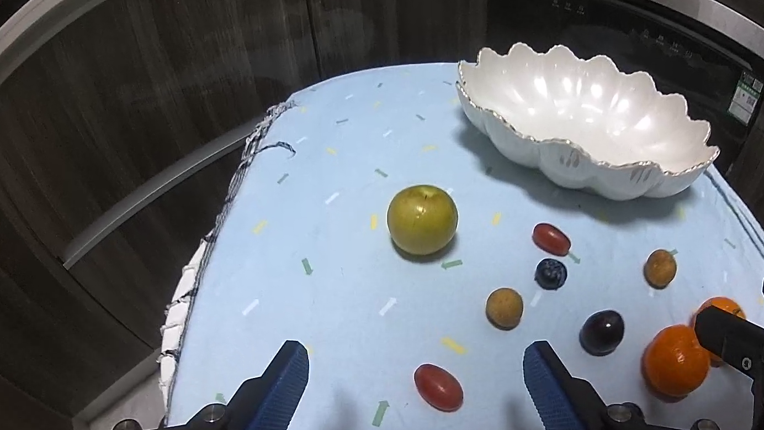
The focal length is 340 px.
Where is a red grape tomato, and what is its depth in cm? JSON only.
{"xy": [438, 388], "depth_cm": 16.4}
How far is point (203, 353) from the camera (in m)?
0.19
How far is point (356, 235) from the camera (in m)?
0.25
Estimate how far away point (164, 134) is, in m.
0.40
